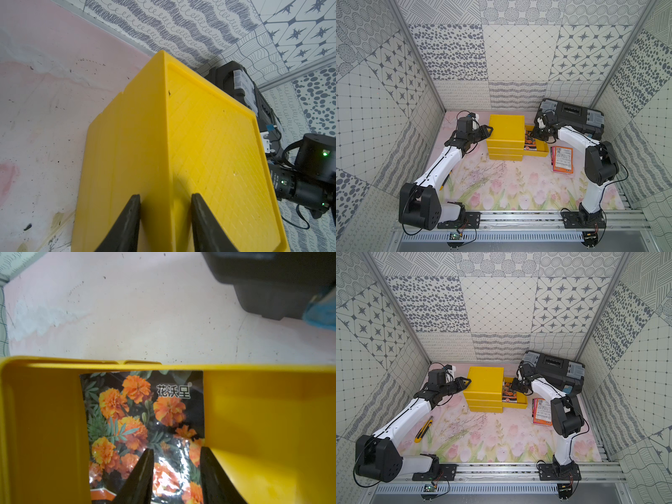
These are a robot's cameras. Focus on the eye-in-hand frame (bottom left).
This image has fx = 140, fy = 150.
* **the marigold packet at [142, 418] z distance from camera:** 0.11 m
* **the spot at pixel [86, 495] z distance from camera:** 0.14 m
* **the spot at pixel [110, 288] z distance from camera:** 0.24 m
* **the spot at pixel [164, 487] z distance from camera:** 0.11 m
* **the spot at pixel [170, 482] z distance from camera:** 0.11 m
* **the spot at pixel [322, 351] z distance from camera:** 0.12 m
